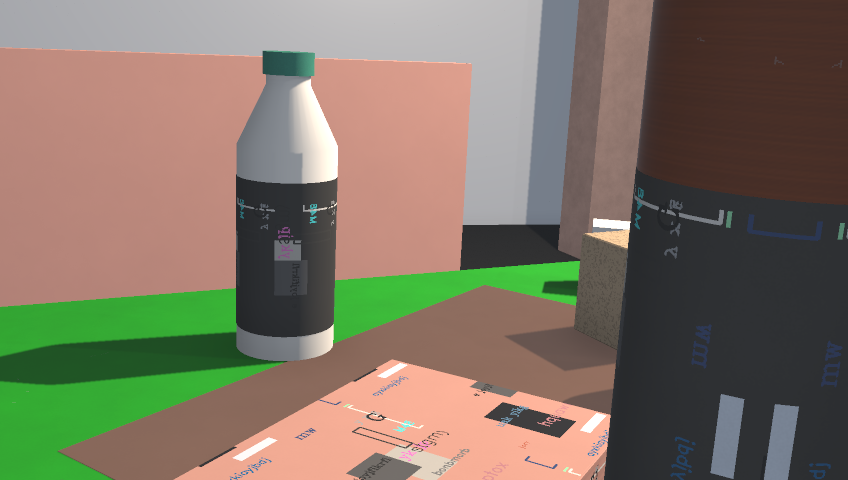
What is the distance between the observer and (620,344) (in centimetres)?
29.2

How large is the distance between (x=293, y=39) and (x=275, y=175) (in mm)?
3500

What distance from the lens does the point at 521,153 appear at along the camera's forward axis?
423.9 cm

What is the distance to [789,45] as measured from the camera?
22.9 cm

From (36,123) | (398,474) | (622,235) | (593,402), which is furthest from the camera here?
(36,123)

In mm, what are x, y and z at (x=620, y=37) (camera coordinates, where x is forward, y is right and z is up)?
(3475, 770, 793)

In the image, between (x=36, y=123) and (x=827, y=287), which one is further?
(x=36, y=123)

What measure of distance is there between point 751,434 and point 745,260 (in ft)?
0.166

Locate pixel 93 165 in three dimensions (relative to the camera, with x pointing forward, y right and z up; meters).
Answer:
(0.858, -0.320, 0.072)

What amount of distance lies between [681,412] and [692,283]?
0.129 feet

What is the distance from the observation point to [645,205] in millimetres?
271

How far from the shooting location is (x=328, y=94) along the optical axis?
94.3 cm

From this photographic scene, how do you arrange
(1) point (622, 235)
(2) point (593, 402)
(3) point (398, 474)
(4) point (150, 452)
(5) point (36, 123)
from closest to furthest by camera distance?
1. (3) point (398, 474)
2. (4) point (150, 452)
3. (2) point (593, 402)
4. (1) point (622, 235)
5. (5) point (36, 123)

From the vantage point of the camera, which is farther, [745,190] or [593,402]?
[593,402]

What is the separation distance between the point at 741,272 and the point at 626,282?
48 millimetres

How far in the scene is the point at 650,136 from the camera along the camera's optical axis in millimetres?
268

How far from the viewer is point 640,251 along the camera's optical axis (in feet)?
0.901

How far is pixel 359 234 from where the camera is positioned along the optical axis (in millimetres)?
996

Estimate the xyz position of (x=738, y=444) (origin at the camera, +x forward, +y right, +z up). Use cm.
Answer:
(25.4, 9.0, -5.9)

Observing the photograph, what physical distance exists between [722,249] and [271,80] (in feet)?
1.072

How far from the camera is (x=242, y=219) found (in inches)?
20.41

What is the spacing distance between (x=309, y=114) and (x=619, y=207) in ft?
10.736

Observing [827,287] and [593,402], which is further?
[593,402]
